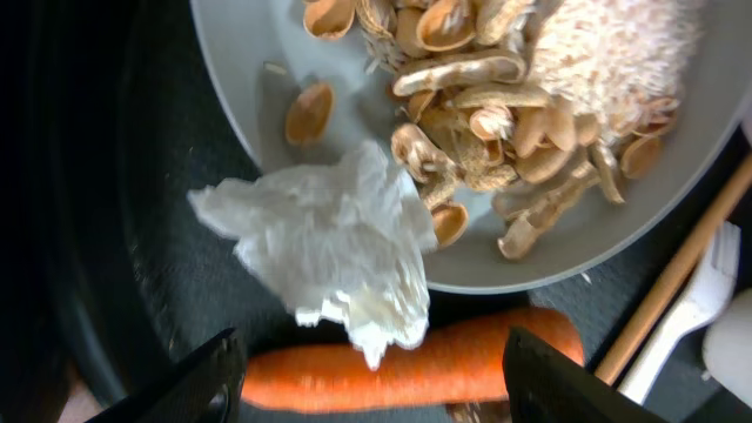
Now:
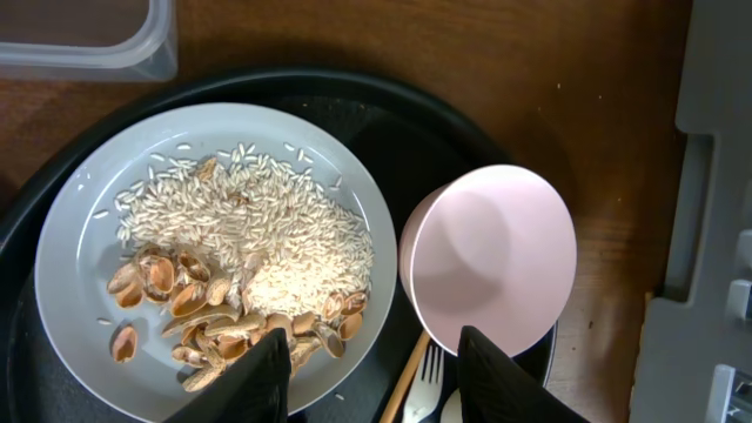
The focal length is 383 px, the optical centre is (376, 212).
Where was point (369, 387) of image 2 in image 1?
[627, 267]
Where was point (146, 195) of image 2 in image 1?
out of view
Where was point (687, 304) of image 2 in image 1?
out of view
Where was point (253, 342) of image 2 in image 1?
[518, 143]
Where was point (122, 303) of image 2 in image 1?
[316, 28]
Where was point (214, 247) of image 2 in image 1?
out of view
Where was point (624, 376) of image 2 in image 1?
out of view
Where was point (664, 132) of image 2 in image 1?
out of view
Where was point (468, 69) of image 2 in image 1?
out of view
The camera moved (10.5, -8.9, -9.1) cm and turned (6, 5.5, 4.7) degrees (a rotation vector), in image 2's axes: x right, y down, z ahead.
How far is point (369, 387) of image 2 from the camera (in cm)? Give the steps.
Match in image 1: (627, 267)
Lens distortion: small
Without the rotation = (627, 267) rotated by (-6, -5.5, -4.7) degrees = (586, 286)
Parallax in x = 586 − 369 = 217 px
Pixels from centre = 586 − 376 = 210 px
Depth = (focal length × move right − pixels from centre × move ahead) ÷ parallax = (383 × 10.5 − 210 × (-9.1)) ÷ 217 = (4021.5 − (-1911)) ÷ 217 = 5932.5 ÷ 217 = 27.3 cm
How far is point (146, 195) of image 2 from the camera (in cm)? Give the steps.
Match in image 1: out of view, so can't triangulate
Estimated depth ≈ 20.3 cm
